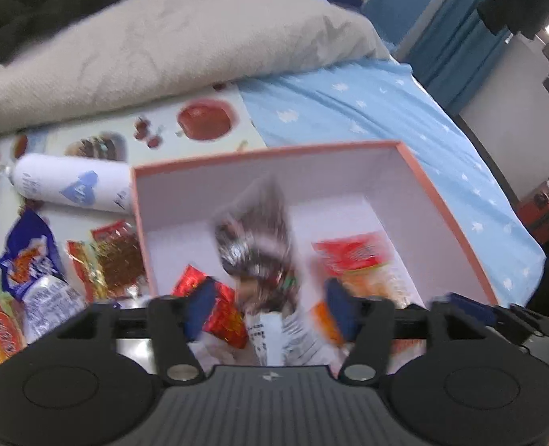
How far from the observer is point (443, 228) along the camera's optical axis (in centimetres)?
33.4

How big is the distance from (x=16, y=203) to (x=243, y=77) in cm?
41.6

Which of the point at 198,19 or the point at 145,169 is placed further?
the point at 198,19

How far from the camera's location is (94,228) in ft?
1.016

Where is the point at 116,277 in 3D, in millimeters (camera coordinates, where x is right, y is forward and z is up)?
(-167, 283, -59)

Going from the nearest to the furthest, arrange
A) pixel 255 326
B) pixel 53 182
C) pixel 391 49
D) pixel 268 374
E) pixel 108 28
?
pixel 268 374
pixel 255 326
pixel 53 182
pixel 108 28
pixel 391 49

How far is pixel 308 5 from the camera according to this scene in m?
0.532

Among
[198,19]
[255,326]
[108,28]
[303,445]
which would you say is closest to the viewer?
[303,445]

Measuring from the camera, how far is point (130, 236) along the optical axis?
1.014ft

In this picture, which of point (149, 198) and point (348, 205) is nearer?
point (149, 198)

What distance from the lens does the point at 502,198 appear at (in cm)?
61.9

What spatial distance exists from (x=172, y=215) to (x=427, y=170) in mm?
484

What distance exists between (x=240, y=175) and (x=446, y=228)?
0.842ft

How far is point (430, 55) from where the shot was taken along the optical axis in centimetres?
181.0

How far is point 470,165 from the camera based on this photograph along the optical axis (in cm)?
63.2

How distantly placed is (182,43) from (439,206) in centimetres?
44.9

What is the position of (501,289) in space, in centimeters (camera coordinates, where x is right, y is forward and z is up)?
(43.7, 44.3, -13.1)

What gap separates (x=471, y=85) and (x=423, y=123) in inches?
64.71

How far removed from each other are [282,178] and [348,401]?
30.0 cm

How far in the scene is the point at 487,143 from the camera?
1775 mm

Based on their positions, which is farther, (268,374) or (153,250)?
(153,250)

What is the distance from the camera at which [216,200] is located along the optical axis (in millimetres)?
326

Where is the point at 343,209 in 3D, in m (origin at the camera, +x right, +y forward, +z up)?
(0.101, 0.429, 0.019)
